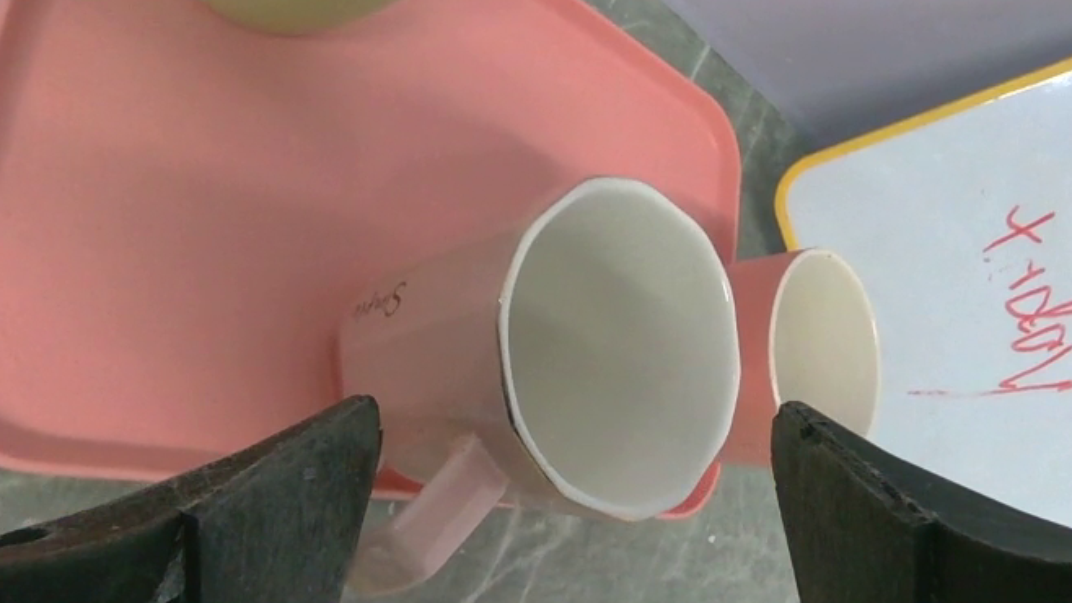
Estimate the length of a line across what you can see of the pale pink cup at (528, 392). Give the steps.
True size ≈ 6.5 cm
Edge pixels: (484, 240), (562, 510)
Size in the image = √((562 − 484)² + (510 − 240)²) = 281 px
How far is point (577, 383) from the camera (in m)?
0.218
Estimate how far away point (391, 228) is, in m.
0.252
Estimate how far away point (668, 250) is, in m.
0.198
